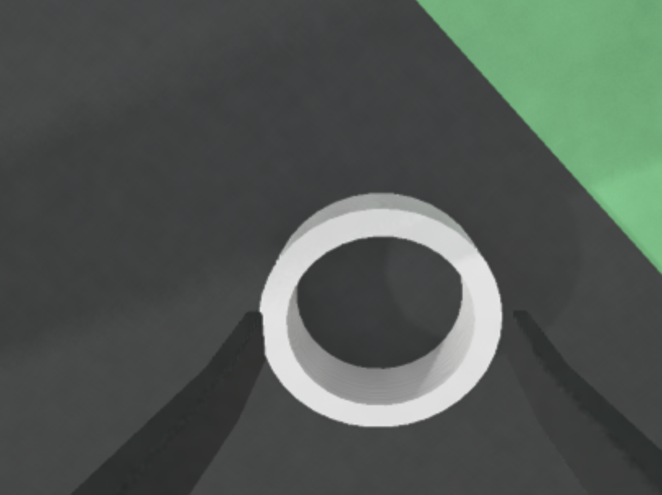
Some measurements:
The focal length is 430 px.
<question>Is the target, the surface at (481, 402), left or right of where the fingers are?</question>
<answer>right</answer>
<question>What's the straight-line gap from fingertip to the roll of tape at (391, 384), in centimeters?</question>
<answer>6.1 centimeters</answer>
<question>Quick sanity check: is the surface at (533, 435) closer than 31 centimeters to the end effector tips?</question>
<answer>yes</answer>
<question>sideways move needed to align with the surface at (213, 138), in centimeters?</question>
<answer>left 7.1 centimeters</answer>
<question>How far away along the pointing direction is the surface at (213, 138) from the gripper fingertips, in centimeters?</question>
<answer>4.5 centimeters</answer>
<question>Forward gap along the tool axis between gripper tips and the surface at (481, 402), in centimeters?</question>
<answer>5.1 centimeters</answer>
